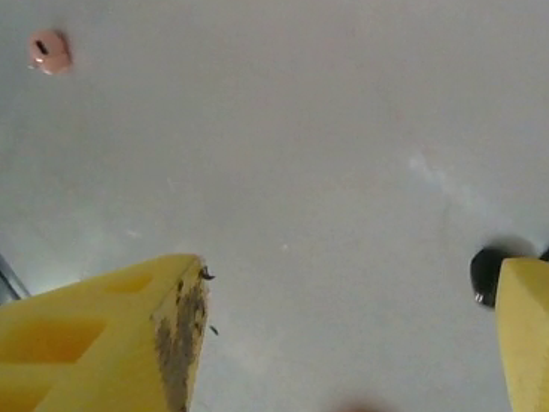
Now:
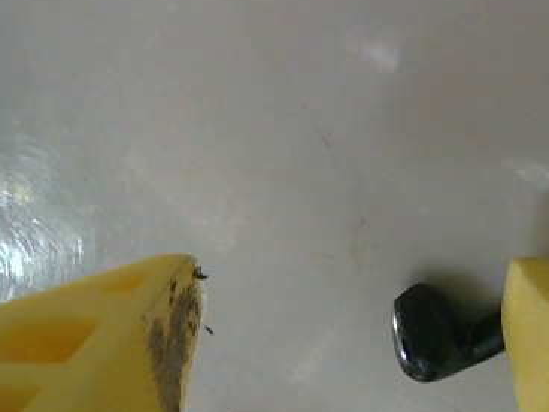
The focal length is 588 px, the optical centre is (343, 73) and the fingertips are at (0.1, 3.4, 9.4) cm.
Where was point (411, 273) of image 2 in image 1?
[484, 241]
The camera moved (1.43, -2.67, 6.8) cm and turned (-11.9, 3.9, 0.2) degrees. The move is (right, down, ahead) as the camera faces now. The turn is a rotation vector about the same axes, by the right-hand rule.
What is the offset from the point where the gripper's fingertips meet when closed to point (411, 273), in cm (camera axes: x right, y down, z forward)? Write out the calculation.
Same point in image 1: (484, 241)
Lens distortion: small
Without the rotation = (484, 241) rotated by (11.9, -3.9, -0.2) degrees = (438, 113)
Disparity in y = 113 − 273 = -160 px
Pixels from centre = 113 − 73 = 40 px
Depth = (focal length × move down − pixels from centre × move ahead) / disparity = (588 × (-2.67) − 40 × 6.8) / (-160) = (-1569.96 − 272) / (-160) = -1841.96 / (-160) = 11.5 cm
Right of the camera = (x − centre x) × depth / focal length = (411 − 343) × 11.5 / 588 = 1.3 cm
Down from the camera = (y − centre y) × depth / focal length = (273 − 73) × 11.5 / 588 = 3.9 cm
From the fingertips = (right, down, depth) − fingertips = (1.3, 3.9, 11.5) − (0.1, 3.4, 9.4) = (1.2, 0.5, 2.1) cm
Between the fingers? no
